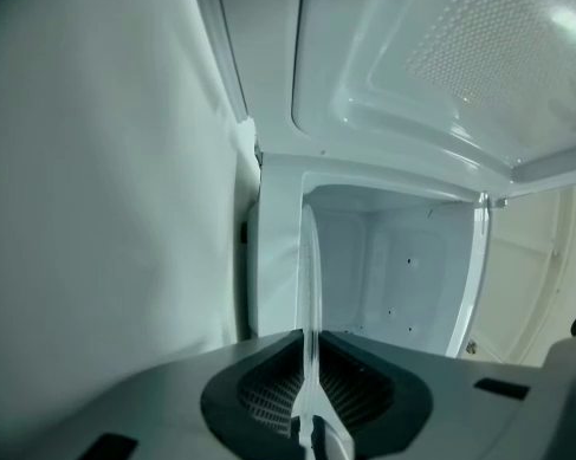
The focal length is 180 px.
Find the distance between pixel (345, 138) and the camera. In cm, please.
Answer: Estimated at 8.2 centimetres.
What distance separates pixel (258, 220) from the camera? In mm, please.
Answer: 116 millimetres.
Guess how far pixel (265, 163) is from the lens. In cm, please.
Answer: Roughly 11.3 centimetres.
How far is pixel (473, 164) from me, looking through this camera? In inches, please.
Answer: Approximately 2.9 inches.
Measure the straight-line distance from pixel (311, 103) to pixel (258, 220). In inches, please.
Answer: Roughly 2.9 inches in a straight line.
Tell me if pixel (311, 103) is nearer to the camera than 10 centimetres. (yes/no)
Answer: Yes.
